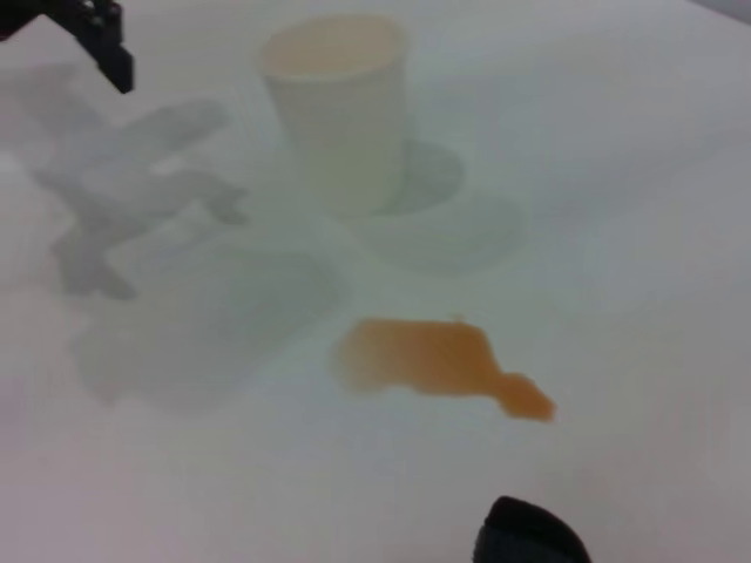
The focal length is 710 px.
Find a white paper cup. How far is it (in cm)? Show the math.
Position in the image: (335, 87)
Edge pixels: (279, 116), (404, 116)
Span in the image = 404 − 279 = 125 px
True span ≈ 6.1 cm
Depth = focal length × true span ÷ span in the image = 710 × 6.1 ÷ 125 = 34.6 cm
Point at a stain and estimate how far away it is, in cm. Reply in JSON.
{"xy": [428, 357], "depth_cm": 30.3}
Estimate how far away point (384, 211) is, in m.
0.382
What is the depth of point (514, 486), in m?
0.253
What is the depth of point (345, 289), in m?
0.339
